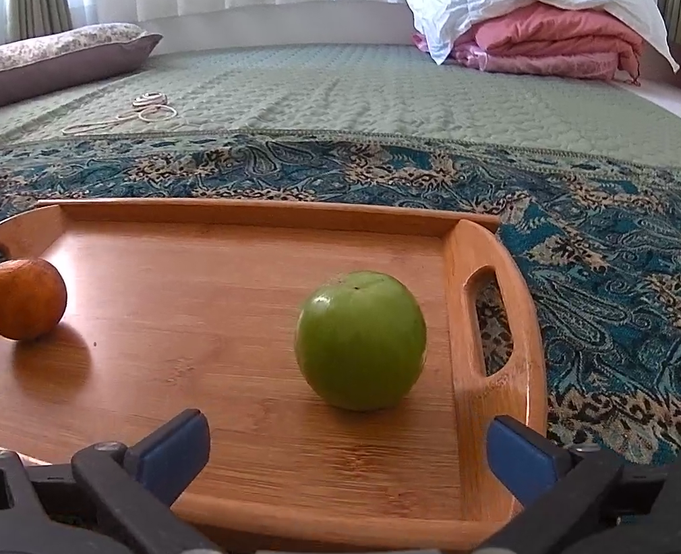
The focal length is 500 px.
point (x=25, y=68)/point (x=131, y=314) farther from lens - Point (x=25, y=68)
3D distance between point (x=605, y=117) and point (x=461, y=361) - 76.7 cm
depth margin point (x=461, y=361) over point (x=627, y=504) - 16.6 cm
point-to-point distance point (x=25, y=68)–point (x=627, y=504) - 148.6 cm
